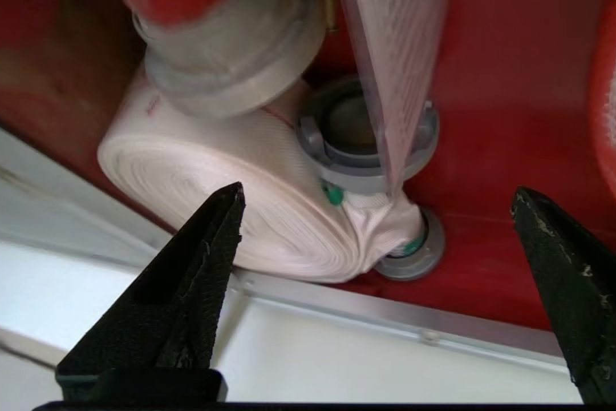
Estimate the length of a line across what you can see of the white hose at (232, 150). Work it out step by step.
Real size ~ 29.5 cm
Edges: (131, 88), (391, 248)
Size in the image = sqrt((391 - 131)**2 + (248 - 88)**2) = 305 px
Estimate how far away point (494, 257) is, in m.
0.490
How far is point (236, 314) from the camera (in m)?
0.491
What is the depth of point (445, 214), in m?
0.519
